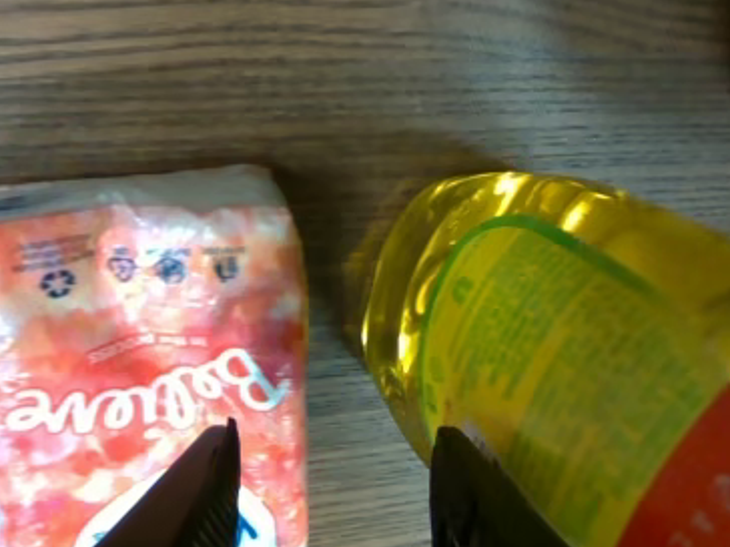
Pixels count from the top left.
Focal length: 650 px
1. How far is the yellow bottle at (570,321) from me, looking through this camera?
A. 3.3 inches
B. 7.1 inches
A
2. In the gripper's camera frame: up or down to point at the yellow bottle at (570,321)?
A. up
B. down
A
3. remaining fingertip advance to the red packet at (121,281)?
A. 0.5 inches
B. 0.9 inches
A
4. left shift needed to align gripper with the red packet at (121,281)?
A. No
B. Yes
B
5. hmm, the yellow bottle at (570,321)... left of my hand or right?
A. right
B. left
A
